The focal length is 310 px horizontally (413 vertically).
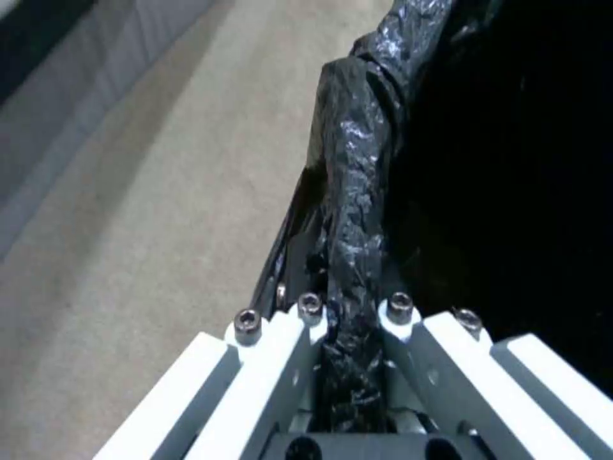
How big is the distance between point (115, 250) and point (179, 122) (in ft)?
0.810

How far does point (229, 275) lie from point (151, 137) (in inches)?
11.73

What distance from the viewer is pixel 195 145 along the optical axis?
61.7 centimetres

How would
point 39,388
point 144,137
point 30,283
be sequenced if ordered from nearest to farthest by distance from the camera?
1. point 39,388
2. point 30,283
3. point 144,137

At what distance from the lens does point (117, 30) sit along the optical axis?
0.608 metres

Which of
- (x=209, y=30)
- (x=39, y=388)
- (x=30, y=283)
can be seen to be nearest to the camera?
(x=39, y=388)

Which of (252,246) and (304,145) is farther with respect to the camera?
(304,145)

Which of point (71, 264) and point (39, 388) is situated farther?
point (71, 264)

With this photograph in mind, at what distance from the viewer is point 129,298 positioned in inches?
18.19

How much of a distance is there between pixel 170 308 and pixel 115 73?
41.3cm

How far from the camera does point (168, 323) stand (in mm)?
453

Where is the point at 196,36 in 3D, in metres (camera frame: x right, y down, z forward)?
(-0.278, -0.362, 0.776)

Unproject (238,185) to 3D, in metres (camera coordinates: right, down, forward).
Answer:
(-0.127, -0.060, 0.580)

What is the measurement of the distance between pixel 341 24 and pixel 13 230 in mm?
772

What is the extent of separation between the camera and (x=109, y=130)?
621mm

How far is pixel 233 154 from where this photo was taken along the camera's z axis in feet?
2.011

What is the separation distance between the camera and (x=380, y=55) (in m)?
0.132

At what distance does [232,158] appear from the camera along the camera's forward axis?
609 millimetres

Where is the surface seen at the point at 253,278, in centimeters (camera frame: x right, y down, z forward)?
(-8.6, 6.0, 49.8)

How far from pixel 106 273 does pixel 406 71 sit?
1.650 ft

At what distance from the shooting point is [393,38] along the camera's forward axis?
13.5 cm

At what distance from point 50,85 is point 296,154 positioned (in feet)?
1.393

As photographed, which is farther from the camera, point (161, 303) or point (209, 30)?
point (209, 30)
